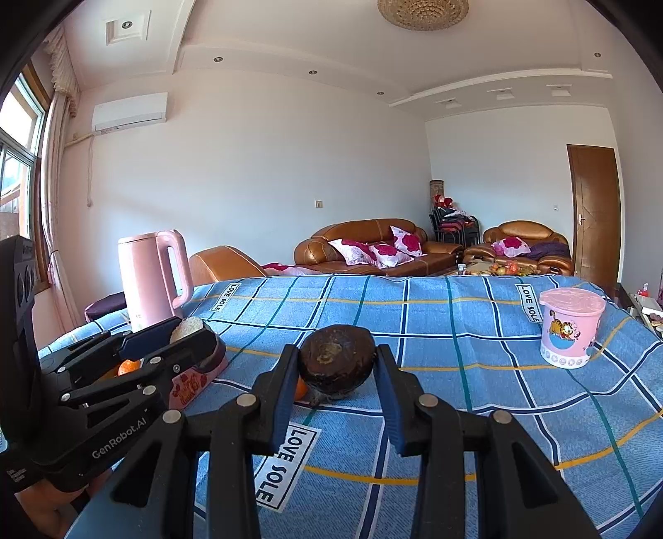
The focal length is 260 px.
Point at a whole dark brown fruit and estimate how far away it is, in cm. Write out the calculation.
Pixel: (337, 356)
Endpoints: (299, 353), (371, 367)
Size in pixels = sqrt((371 - 299)^2 + (367 - 353)^2) = 73 px
True size: about 3.2 cm
Depth = focal length * true size / size in pixels = 260 * 3.2 / 73 = 11.4 cm
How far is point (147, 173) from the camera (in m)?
1.72
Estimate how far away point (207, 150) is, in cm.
203.2
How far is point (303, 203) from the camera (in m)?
2.78
